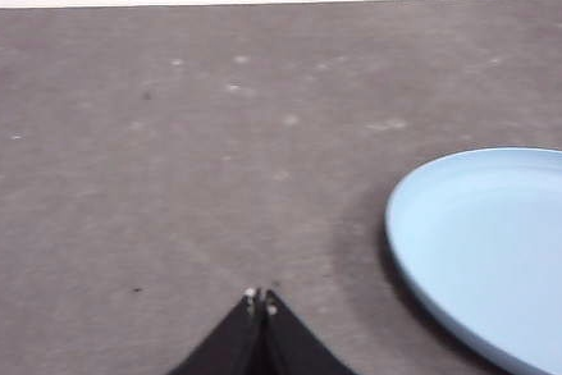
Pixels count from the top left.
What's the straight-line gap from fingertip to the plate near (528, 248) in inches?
10.0 in.

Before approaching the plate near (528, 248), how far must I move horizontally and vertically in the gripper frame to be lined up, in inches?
Right by 5.9 in and down by 2.9 in.

